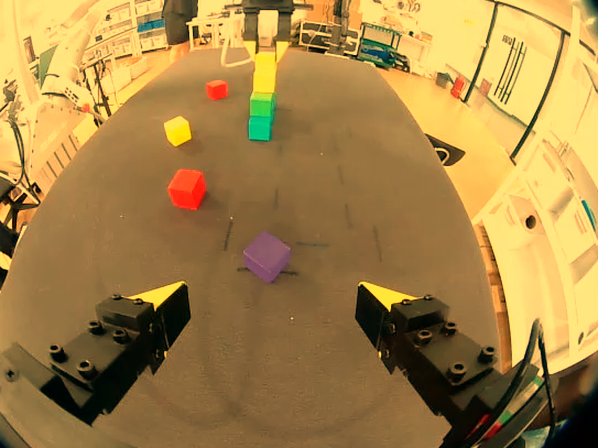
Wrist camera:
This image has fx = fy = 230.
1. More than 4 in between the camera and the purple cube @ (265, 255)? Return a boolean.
true
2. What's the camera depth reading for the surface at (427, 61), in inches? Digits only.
120.9
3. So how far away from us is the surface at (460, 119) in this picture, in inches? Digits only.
94.6
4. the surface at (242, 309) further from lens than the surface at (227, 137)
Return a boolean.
false
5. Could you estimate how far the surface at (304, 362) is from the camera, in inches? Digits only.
6.7
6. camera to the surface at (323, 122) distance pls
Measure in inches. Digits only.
14.6
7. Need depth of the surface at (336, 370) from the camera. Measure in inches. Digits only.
6.6
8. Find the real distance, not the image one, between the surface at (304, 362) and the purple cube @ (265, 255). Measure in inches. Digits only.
3.8
